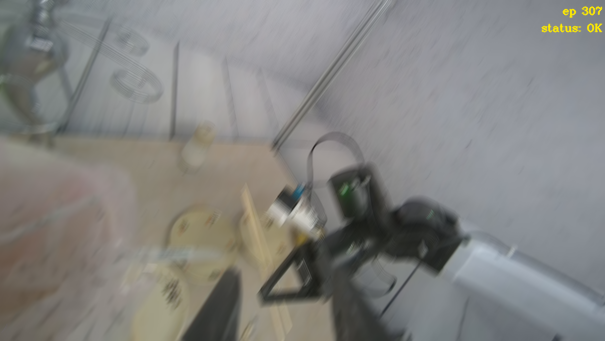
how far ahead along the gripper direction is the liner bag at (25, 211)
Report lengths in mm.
89
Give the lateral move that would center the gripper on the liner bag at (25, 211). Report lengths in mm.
211 left
